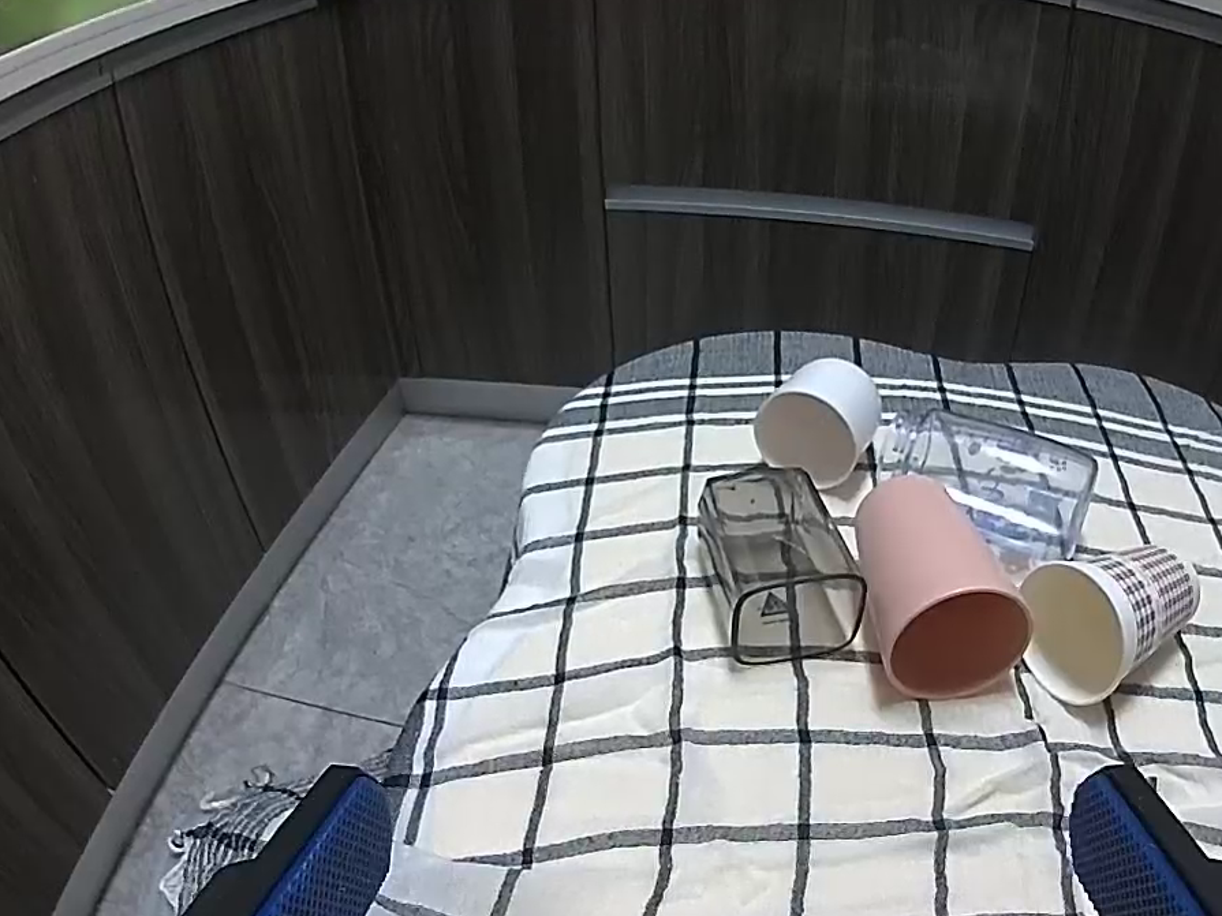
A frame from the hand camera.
Which side of the image centre is crowded by the checked paper cup at x=1117, y=614, right or left? right
If the white cup at x=819, y=419 were shoved sideways into the checked paper cup at x=1117, y=614, which side of the white cup at x=819, y=419 would take the hit, left or right, as the camera sees it? right
Turning the photo upside down by flipping it top to bottom, on which side would the white cup at x=819, y=419 appear, left or right? right
Turn this picture through a full turn: is the pink cup at x=940, y=587 then on the right or left of it? right
